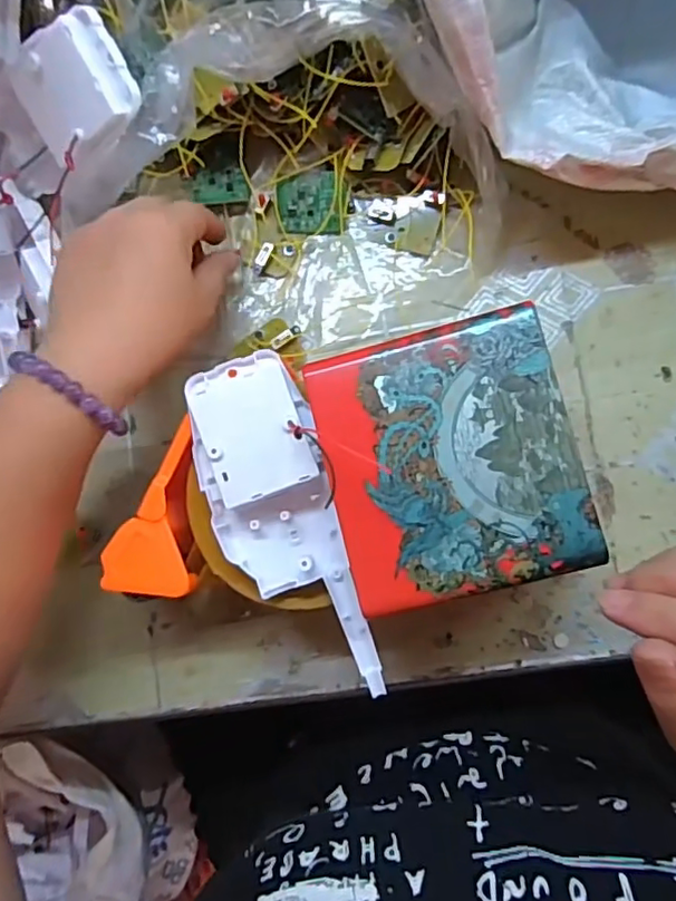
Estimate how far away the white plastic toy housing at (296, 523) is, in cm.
30.7
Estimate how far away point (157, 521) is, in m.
0.31
